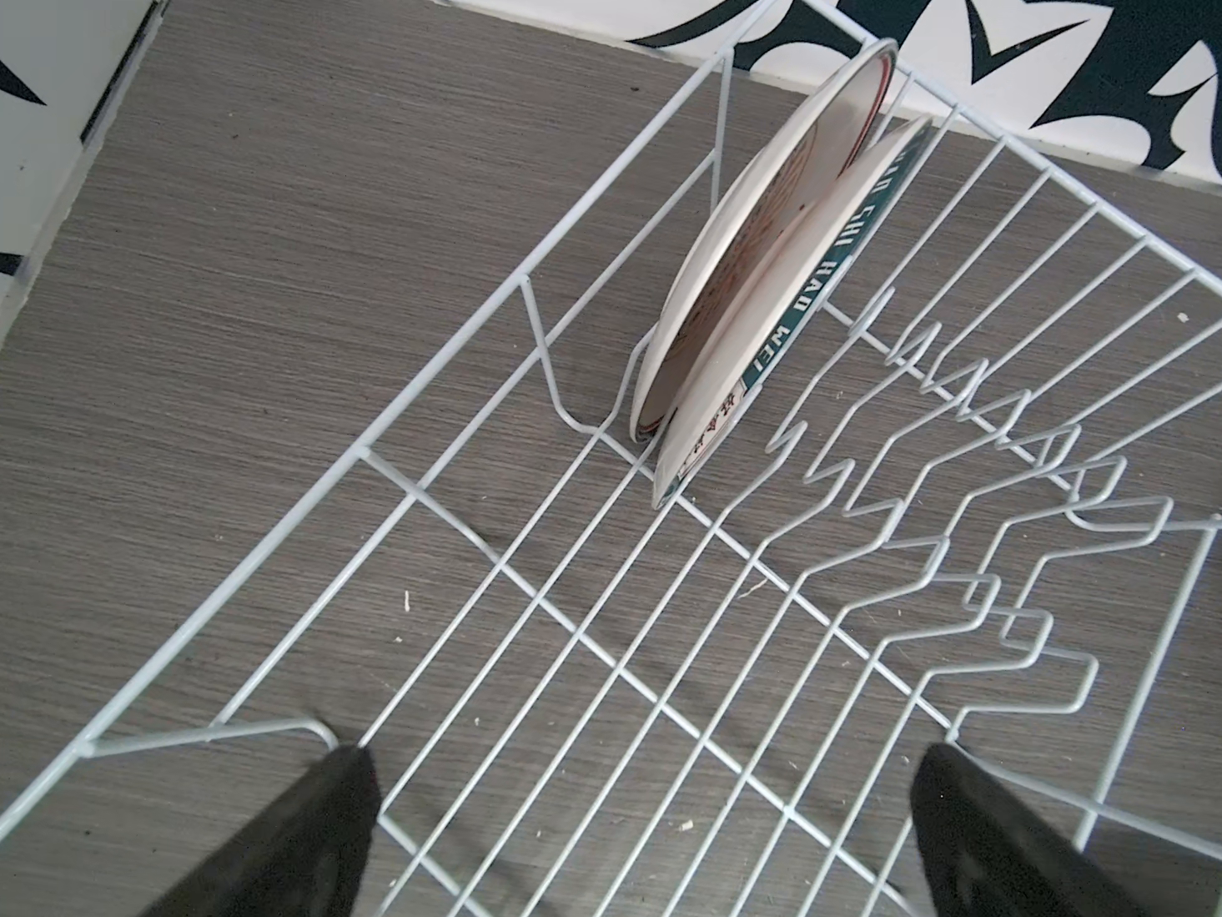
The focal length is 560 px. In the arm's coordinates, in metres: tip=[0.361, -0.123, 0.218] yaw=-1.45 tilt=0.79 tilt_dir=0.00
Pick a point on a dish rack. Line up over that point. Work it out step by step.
Dish rack: at (942, 492)
Spot straight below the gripper: (587, 701)
Error right in the image ≈ 0.208 m
Error up in the image ≈ 0.107 m
Image right, in the arm's axes = (cos(yaw), sin(yaw)) = (cos(-1.45), sin(-1.45)) = (0.121, -0.993)
Image up, in the arm's axes = (-sin(yaw), cos(yaw)) = (0.993, 0.121)
Move = error right × image right + error up × image up = 0.208 × (0.121, -0.993) + 0.107 × (0.993, 0.121) = (0.131, -0.194) m
New position = tip + move = (0.361, -0.123) + (0.131, -0.194) = (0.492, -0.317) m
Distance to move = √(0.131² + (-0.194)²) = 0.234 m
Already lined up (within 0.02 m)? 0.234 ≥ 0.02, so no
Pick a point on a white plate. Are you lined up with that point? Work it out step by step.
White plate: at (803, 266)
Spot straight below the gripper: (587, 701)
Error right in the image ≈ 0.056 m
Error up in the image ≈ 0.123 m
Image right, in the arm's axes = (cos(yaw), sin(yaw)) = (cos(-1.45), sin(-1.45)) = (0.121, -0.993)
Image up, in the arm's axes = (-sin(yaw), cos(yaw)) = (0.993, 0.121)
Move = error right × image right + error up × image up = 0.056 × (0.121, -0.993) + 0.123 × (0.993, 0.121) = (0.129, -0.041) m
New position = tip + move = (0.361, -0.123) + (0.129, -0.041) = (0.490, -0.164) m
Distance to move = √(0.129² + (-0.041)²) = 0.135 m
Lined up (within 0.02 m)? 0.135 ≥ 0.02, so no
